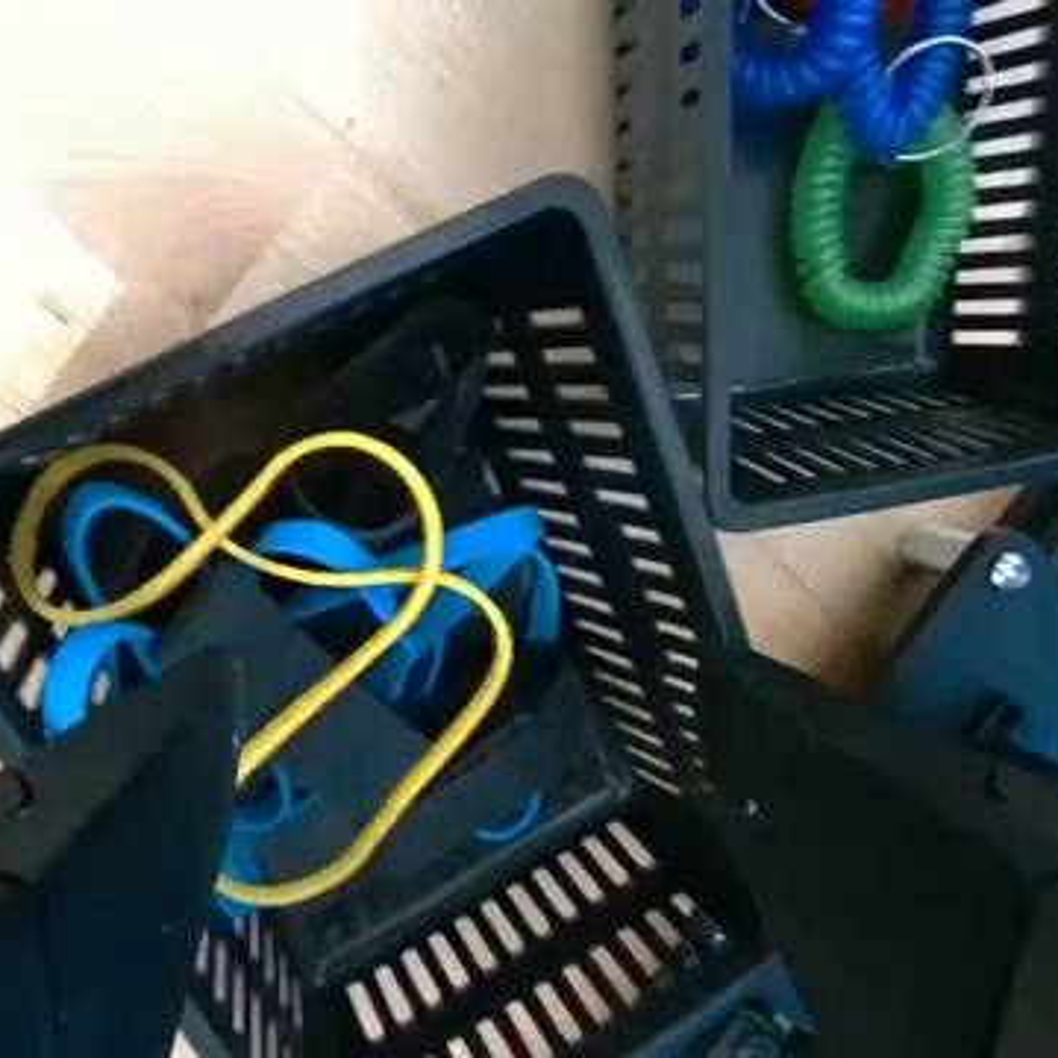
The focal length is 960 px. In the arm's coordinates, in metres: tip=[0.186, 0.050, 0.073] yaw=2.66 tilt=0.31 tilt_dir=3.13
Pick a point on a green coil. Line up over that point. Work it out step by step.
Green coil: at (850, 304)
Spot straight below the gripper: (373, 575)
Offset right in the image ≈ 0.118 m
Offset up in the image ≈ 0.044 m
Image right, in the arm's axes = (cos(yaw), sin(yaw)) = (cos(2.66), sin(2.66)) = (-0.886, 0.463)
Image up, in the arm's axes = (-sin(yaw), cos(yaw)) = (-0.463, -0.886)
Move = offset right * image right + offset up * image up = 0.118 * (-0.886, 0.463) + 0.044 * (-0.463, -0.886) = (-0.125, 0.016) m
Target = tip + move = (0.186, 0.050) + (-0.125, 0.016) = (0.061, 0.066) m
Length of the move = sqrt((-0.125)^2 + 0.016^2) = 0.126 m
Lined up already (within 0.02 m)? 0.126 >= 0.02, so no
